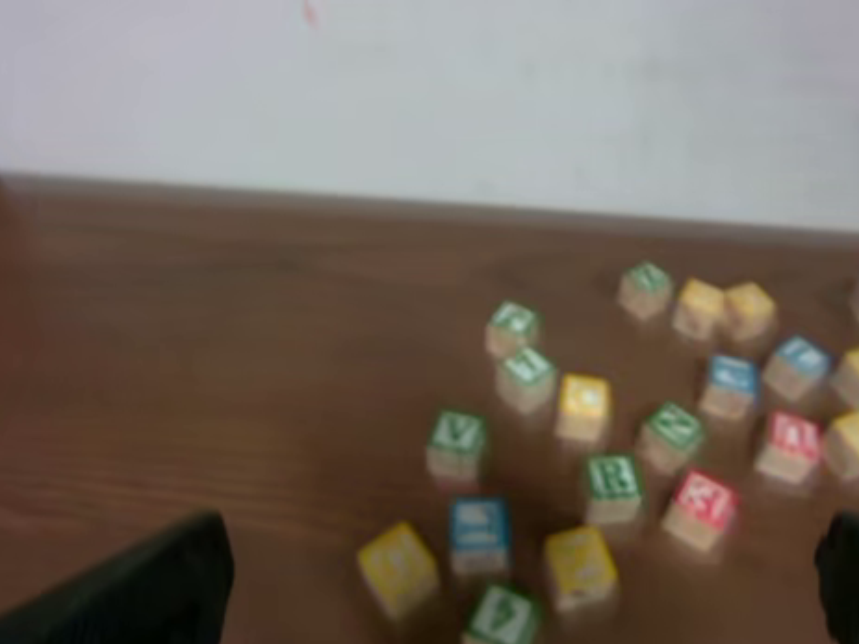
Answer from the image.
true width of the yellow block seen at (579, 559) = 3.2 centimetres.
